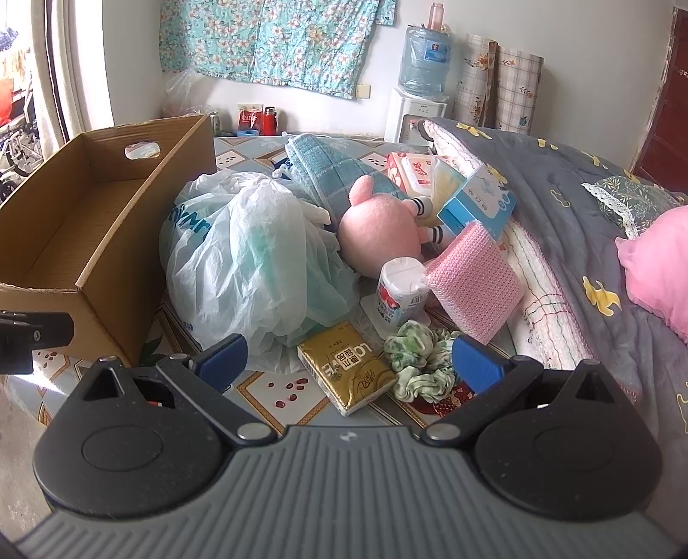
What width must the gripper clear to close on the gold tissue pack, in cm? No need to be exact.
approx. 6 cm
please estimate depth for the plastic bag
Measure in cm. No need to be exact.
approx. 24 cm
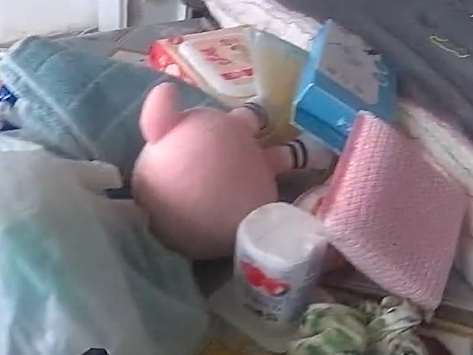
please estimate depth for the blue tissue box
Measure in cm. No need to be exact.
approx. 36 cm
